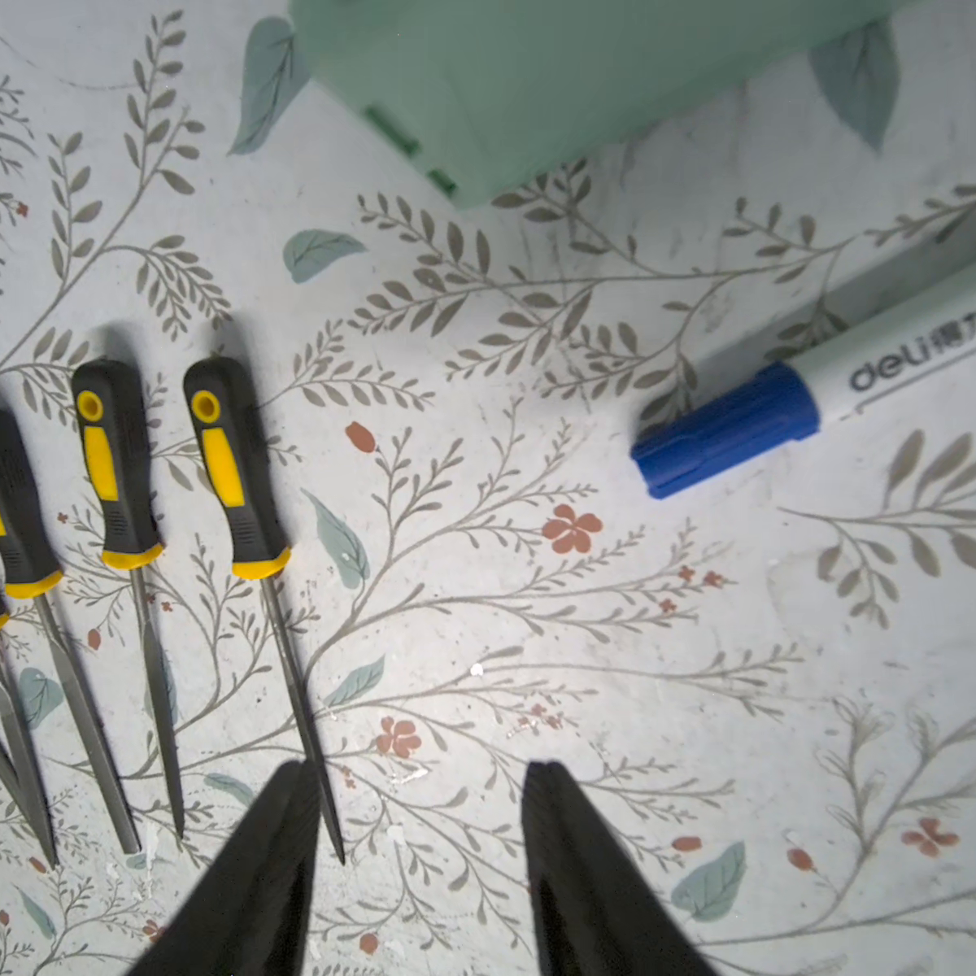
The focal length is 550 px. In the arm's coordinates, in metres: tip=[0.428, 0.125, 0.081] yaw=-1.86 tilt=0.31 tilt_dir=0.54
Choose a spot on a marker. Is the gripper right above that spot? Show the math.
Marker: at (895, 355)
Going straight down, the gripper lands at: (485, 594)
Error right in the image ≈ 0.084 m
Error up in the image ≈ 0.068 m
Image right, in the arm's axes = (cos(yaw), sin(yaw)) = (cos(-1.86), sin(-1.86)) = (-0.285, -0.958)
Image up, in the arm's axes = (-sin(yaw), cos(yaw)) = (0.958, -0.285)
Move = error right · image right + error up · image up = 0.084 · (-0.285, -0.958) + 0.068 · (0.958, -0.285) = (0.041, -0.100) m
Target = tip + move = (0.428, 0.125) + (0.041, -0.100) = (0.469, 0.025) m
Distance to move = √(0.041² + (-0.100)²) = 0.108 m
Lined up (within 0.02 m)? 0.108 ≥ 0.02, so no
